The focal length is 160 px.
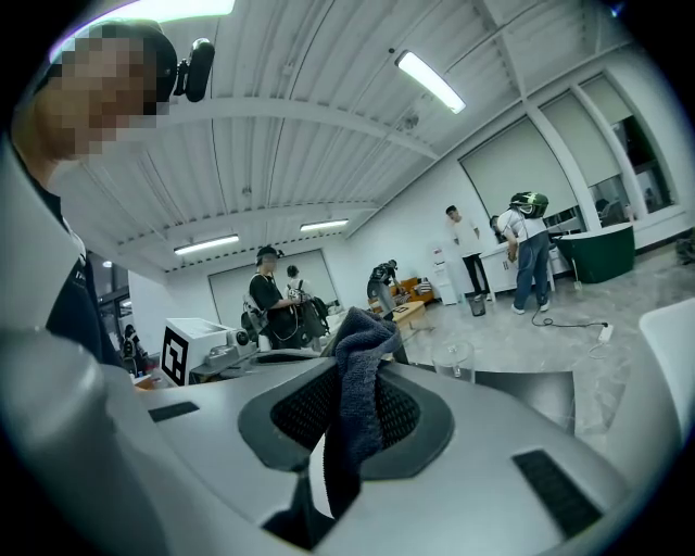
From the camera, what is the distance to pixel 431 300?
3.490 metres

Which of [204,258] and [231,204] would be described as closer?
[231,204]

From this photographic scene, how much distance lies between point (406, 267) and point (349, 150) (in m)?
2.844

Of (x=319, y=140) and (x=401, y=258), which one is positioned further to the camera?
(x=401, y=258)

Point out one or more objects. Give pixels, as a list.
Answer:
- cloth [357,353]

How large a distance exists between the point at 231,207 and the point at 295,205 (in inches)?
46.49

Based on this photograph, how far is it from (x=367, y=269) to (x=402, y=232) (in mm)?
1723

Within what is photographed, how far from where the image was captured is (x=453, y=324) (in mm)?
2109

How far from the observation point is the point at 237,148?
134.0cm

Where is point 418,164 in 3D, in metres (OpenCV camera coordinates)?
(1.418, -2.278, 2.797)

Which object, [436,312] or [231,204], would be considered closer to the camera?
[231,204]

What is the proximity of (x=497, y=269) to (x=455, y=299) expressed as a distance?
0.961 meters

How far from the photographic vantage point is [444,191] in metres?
2.772

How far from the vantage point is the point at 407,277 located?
12.997ft

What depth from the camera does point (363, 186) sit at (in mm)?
3164

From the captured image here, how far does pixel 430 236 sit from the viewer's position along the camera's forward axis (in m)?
3.239

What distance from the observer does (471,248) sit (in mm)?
2522

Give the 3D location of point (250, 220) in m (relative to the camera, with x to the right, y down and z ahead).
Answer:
(-1.721, -0.980, 2.546)
